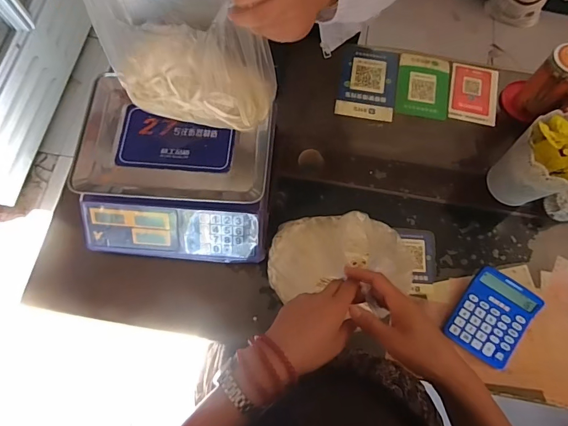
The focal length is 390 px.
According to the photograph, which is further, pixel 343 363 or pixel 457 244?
pixel 457 244

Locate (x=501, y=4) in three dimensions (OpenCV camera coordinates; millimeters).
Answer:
(1009, -968, 1756)

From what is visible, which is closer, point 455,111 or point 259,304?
point 259,304

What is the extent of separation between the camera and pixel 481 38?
180.2 centimetres

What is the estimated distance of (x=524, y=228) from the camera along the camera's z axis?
2.481 ft

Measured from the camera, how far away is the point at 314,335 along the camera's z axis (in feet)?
1.31

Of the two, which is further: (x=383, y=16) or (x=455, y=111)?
(x=383, y=16)

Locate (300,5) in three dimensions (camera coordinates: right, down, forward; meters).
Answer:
(0.017, -0.208, 0.383)

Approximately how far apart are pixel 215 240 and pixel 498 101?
0.69 meters

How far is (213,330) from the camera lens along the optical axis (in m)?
0.72

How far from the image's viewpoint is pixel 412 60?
867mm

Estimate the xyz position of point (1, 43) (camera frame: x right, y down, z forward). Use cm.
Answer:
(-95.8, -57.5, 132.3)

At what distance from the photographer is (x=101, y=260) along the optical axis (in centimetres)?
71.4

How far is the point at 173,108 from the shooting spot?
0.52 meters

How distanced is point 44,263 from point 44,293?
0.06 meters

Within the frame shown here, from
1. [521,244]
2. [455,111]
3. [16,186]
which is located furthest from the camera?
[16,186]

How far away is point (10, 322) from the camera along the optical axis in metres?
1.54

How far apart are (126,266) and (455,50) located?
5.896 ft

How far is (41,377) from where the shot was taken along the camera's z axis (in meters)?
1.56

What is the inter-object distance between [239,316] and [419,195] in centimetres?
42.7

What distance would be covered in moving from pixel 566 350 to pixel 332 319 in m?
0.55

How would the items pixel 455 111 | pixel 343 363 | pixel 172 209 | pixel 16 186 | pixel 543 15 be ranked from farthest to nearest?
pixel 543 15, pixel 16 186, pixel 455 111, pixel 172 209, pixel 343 363

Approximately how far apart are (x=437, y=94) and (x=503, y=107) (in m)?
0.15
